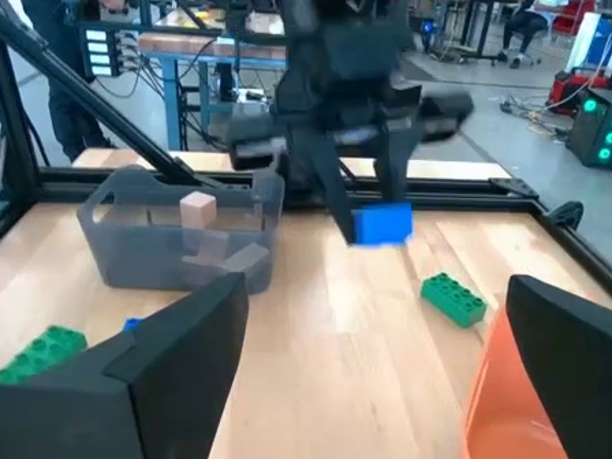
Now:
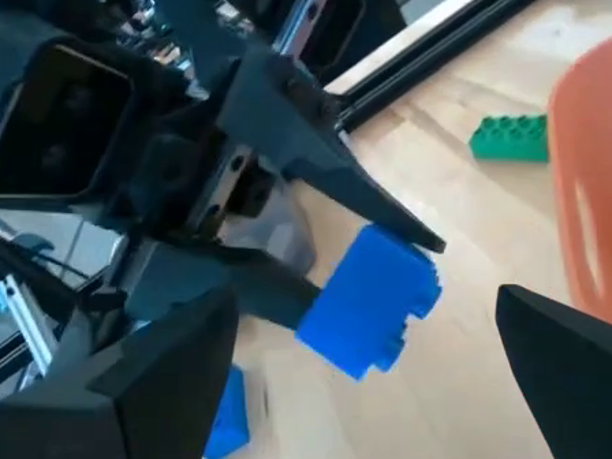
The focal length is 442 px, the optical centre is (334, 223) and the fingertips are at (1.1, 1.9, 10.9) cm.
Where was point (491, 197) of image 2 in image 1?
[417, 330]
